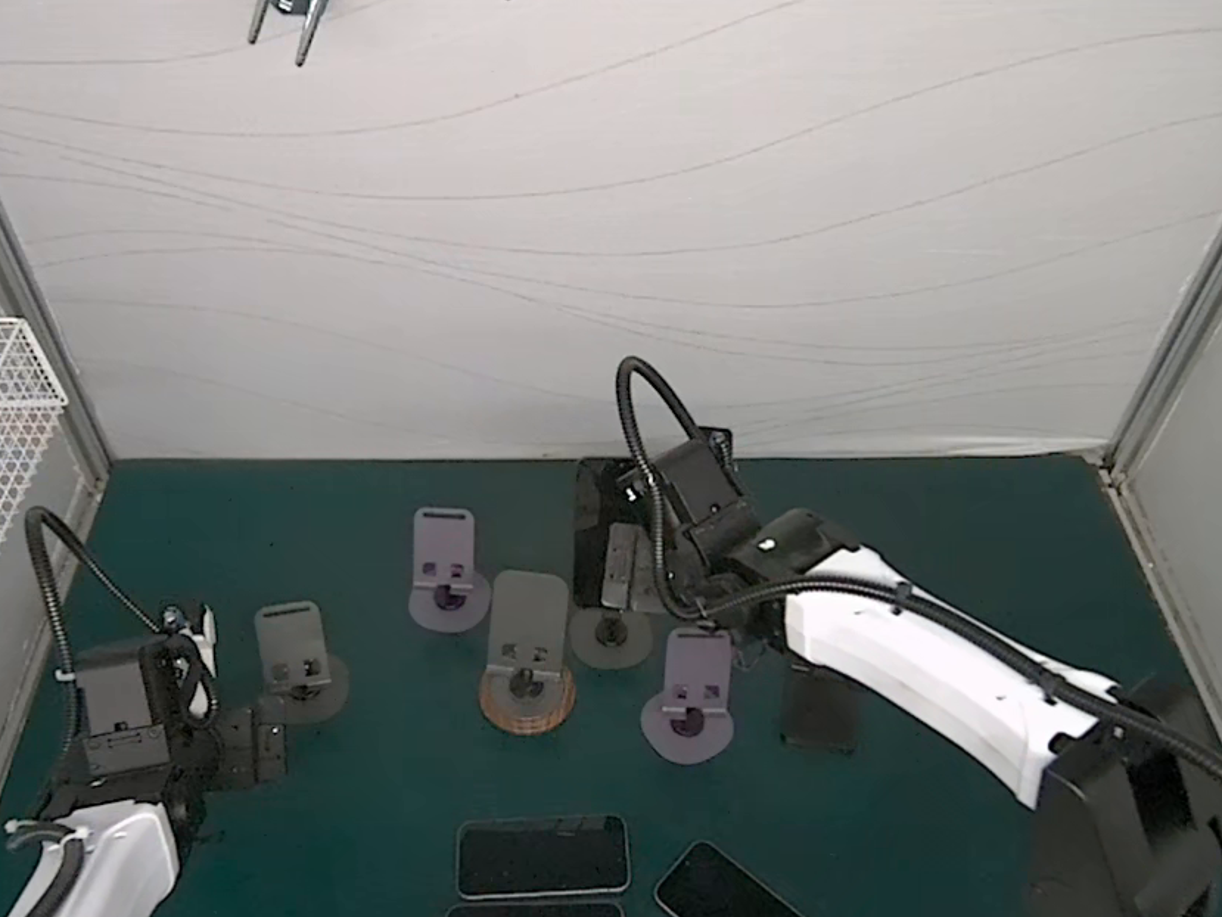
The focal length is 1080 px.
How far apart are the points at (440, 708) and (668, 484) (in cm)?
42.7
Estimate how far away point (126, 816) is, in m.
0.608
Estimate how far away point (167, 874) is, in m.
0.620
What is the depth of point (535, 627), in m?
0.980
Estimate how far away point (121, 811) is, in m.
0.612
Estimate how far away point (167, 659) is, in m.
0.726
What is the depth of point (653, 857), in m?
0.925
